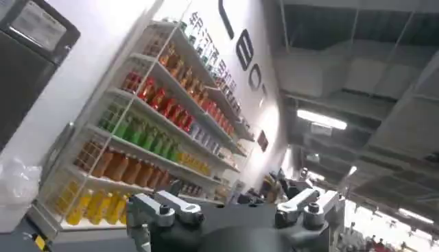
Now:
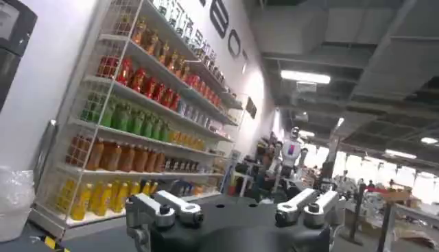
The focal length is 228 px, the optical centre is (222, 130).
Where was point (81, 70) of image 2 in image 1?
[107, 82]
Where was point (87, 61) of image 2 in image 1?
[115, 74]
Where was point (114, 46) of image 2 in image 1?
[142, 64]
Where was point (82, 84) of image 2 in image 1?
[106, 94]
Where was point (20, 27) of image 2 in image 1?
[63, 42]
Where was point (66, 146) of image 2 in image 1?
[77, 150]
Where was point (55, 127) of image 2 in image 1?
[72, 129]
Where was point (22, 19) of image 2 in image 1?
[67, 35]
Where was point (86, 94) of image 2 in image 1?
[107, 104]
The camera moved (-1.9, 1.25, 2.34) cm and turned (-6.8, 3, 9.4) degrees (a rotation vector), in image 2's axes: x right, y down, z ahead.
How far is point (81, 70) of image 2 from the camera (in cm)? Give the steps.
Same point in image 1: (107, 82)
Lens distortion: small
Corrected for the turn = (107, 82) rotated by (6.8, -3, -9.4) degrees = (79, 73)
Disparity in y = 73 − 70 = 3 px, too small to triangulate
Depth by eye ≈ 146.3 cm
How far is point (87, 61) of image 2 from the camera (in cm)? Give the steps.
Same point in image 1: (115, 74)
Lens distortion: small
Corrected for the turn = (115, 74) rotated by (6.8, -3, -9.4) degrees = (86, 63)
Disparity in y = 63 − 61 = 2 px, too small to triangulate
Depth by eye ≈ 147.5 cm
